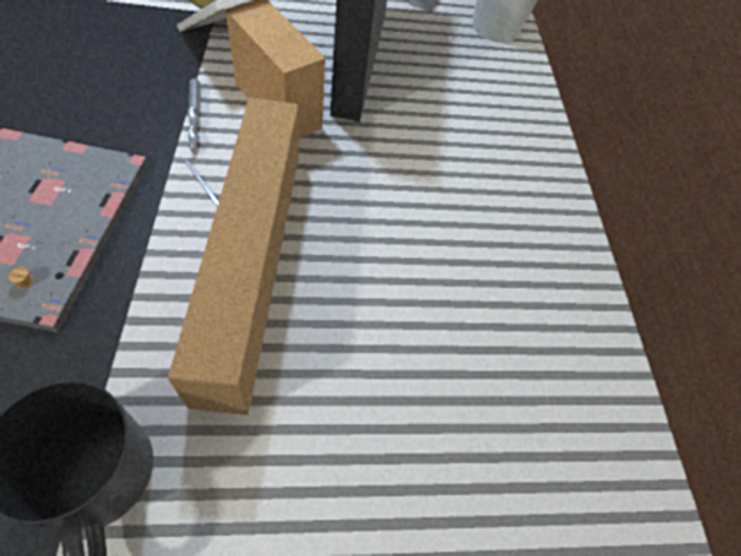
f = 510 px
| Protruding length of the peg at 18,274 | 0.4 in |
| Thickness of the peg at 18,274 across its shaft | 0.5 in |
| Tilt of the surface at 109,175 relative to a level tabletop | 0° |
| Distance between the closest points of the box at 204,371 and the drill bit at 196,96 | 2.0 in |
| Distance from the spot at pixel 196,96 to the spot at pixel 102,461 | 13.6 in |
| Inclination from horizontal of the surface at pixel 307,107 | 90° |
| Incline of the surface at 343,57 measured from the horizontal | 90° |
